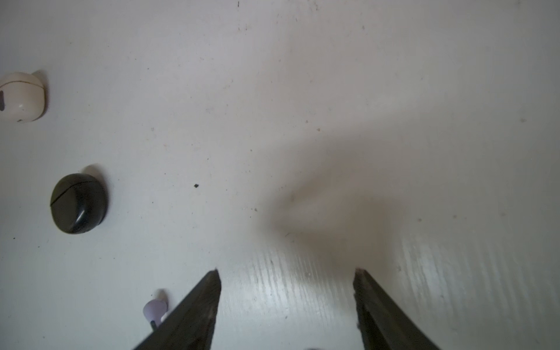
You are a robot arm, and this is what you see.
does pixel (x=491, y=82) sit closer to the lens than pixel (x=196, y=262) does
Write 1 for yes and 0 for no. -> 1
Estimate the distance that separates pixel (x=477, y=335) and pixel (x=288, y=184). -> 11.8cm
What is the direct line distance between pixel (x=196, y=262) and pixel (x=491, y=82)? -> 20.6cm
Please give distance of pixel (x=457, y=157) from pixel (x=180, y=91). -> 19.0cm
